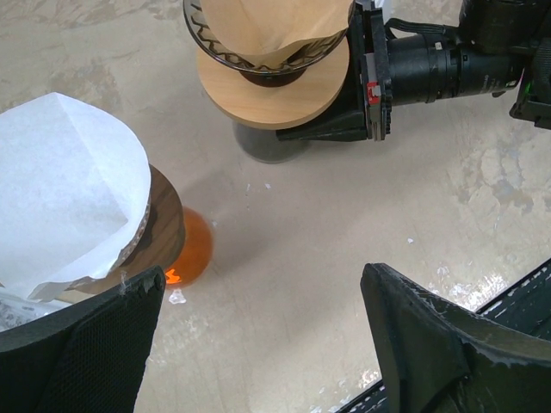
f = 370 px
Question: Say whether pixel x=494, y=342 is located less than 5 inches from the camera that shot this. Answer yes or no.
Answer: yes

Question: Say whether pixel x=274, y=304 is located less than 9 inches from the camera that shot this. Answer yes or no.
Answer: no

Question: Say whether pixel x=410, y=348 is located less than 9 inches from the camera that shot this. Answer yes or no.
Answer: yes

